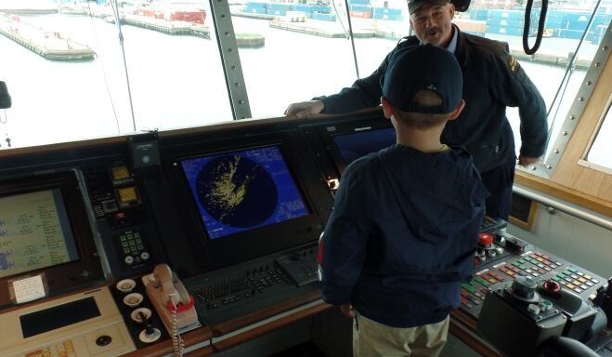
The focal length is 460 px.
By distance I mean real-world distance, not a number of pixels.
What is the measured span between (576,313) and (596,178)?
1272 millimetres

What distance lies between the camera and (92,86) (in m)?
2.29

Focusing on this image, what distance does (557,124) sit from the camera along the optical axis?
7.90 feet

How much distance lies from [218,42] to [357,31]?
36.0 inches

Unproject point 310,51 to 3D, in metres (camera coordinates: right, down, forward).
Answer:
(0.03, -0.83, 3.04)

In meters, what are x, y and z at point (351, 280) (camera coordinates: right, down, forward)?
(0.12, 0.26, 1.19)

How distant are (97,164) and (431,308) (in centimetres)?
116

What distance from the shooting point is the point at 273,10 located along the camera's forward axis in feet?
8.83

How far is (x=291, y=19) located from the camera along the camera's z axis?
2812mm

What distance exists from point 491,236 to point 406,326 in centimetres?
76

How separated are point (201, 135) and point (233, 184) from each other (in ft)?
0.71

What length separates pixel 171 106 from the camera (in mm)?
2616

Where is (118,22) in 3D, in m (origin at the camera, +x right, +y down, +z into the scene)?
(-0.87, -0.72, 2.20)

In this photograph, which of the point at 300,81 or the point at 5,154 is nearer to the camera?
the point at 5,154

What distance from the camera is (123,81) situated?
91.6 inches

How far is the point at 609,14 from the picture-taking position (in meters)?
2.20

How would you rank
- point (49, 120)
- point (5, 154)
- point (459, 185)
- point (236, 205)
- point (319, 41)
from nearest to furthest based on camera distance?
point (459, 185) → point (5, 154) → point (236, 205) → point (49, 120) → point (319, 41)

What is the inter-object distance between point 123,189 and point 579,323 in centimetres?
143

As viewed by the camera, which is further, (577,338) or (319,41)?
(319,41)

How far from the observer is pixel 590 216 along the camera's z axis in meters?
2.09

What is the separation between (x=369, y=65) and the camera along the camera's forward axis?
303 cm

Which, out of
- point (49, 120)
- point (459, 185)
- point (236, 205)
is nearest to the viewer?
point (459, 185)
